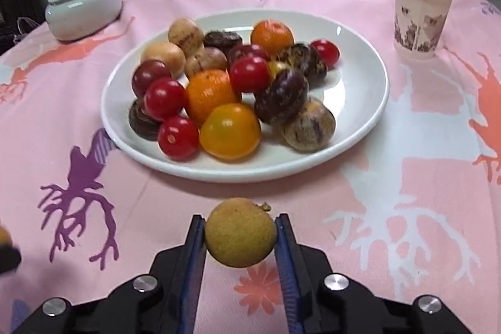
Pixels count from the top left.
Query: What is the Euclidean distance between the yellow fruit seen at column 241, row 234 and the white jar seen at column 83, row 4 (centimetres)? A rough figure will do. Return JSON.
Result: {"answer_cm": 47}
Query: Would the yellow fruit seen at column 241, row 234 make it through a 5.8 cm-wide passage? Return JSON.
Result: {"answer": true}
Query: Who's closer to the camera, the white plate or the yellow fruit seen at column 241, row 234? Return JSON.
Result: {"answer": "yellow fruit"}
